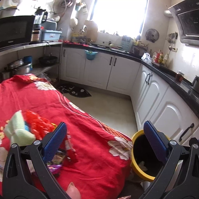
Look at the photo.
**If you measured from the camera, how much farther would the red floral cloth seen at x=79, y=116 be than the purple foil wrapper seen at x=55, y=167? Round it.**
0.2 m.

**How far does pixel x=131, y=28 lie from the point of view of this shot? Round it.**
1.4 m.

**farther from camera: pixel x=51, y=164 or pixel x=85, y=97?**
Pixel x=85, y=97.

